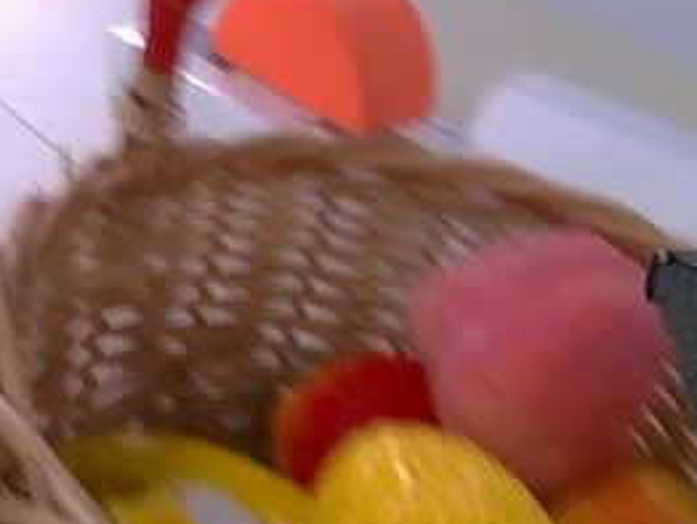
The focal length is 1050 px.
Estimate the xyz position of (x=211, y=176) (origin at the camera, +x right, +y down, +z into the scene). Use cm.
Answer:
(-3.3, -2.0, 25.1)

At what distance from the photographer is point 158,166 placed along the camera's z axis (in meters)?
0.239

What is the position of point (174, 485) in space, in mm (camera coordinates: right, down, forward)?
(-37, 47, 219)

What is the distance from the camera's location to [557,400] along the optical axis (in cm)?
23.4

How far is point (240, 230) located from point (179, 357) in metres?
0.037

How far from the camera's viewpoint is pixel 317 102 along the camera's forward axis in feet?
1.491

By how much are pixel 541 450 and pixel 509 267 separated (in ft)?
0.144

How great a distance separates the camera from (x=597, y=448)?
238 mm

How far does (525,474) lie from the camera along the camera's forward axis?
238 mm

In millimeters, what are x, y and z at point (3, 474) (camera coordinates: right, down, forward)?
(-50, 31, 148)

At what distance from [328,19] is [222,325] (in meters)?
0.205

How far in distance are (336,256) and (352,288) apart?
1.2 cm

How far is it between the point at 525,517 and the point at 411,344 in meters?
0.075

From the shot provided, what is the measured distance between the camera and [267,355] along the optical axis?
28.7cm

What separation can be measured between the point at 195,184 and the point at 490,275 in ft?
0.238

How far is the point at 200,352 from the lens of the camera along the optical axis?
273 millimetres

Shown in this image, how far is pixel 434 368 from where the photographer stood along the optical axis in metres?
0.252

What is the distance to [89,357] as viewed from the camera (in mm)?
240
